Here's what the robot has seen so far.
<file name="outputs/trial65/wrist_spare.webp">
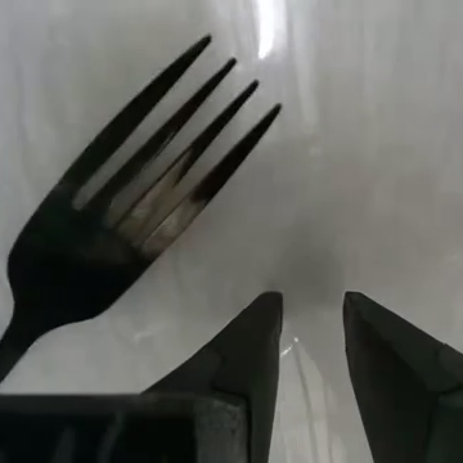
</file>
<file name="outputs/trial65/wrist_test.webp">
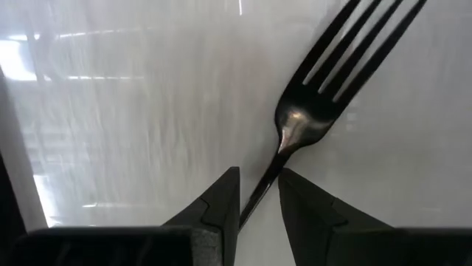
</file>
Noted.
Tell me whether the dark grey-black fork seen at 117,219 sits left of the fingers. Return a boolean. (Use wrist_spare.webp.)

True

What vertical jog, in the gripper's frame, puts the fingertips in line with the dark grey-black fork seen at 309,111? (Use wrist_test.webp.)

Up: 3 centimeters

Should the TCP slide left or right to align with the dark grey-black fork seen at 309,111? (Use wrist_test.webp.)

Right

